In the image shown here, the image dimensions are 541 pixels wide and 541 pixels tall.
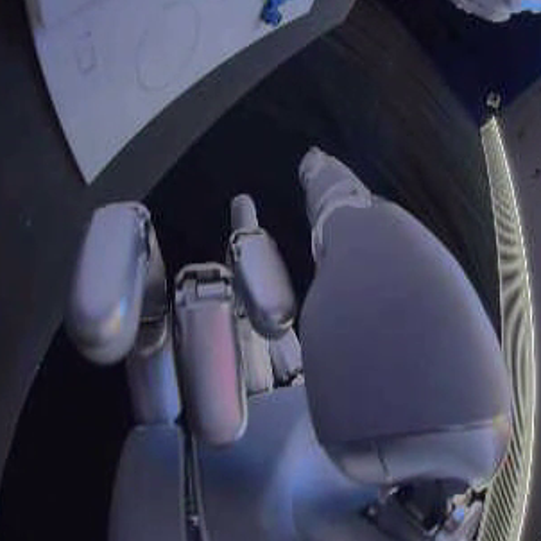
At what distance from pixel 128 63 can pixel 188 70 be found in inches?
3.07

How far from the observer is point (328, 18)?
1.461 feet

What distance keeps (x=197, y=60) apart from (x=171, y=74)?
35mm

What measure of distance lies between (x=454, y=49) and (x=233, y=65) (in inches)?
113.55

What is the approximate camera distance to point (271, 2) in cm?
19.8

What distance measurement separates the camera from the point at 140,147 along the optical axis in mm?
215

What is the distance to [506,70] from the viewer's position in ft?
4.67

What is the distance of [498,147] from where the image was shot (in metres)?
1.59

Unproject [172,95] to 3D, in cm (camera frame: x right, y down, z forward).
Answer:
(-9.6, -12.6, 19.5)

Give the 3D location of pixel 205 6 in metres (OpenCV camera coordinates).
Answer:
(-0.060, -0.163, 0.145)

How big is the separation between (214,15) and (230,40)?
0.05m

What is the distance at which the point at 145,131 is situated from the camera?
0.21 m

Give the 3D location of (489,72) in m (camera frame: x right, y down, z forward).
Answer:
(2.315, -1.711, 1.529)

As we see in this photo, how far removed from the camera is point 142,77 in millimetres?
147

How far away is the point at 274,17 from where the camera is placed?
0.21 meters

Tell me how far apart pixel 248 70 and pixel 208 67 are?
0.13 m

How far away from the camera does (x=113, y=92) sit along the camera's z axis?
0.13m
